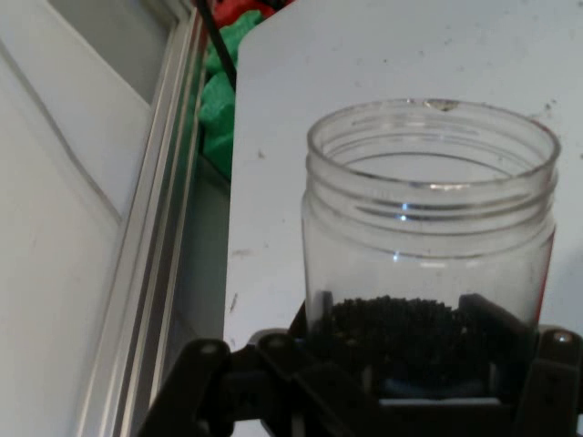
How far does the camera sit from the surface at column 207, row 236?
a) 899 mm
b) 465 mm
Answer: a
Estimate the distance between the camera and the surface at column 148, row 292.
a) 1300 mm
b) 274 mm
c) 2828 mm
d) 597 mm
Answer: d
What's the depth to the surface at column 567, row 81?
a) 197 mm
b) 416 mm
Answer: b
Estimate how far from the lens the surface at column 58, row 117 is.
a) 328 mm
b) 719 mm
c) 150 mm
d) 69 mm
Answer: b
